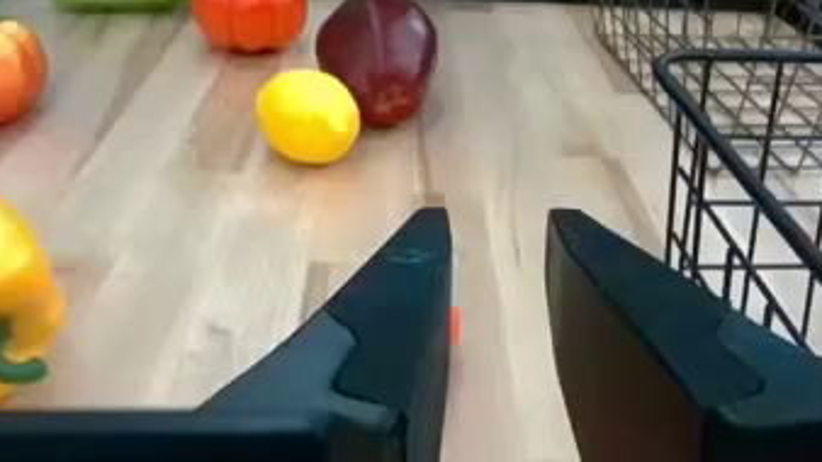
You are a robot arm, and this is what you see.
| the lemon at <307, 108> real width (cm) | 5 |
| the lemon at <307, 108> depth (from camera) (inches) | 17 |
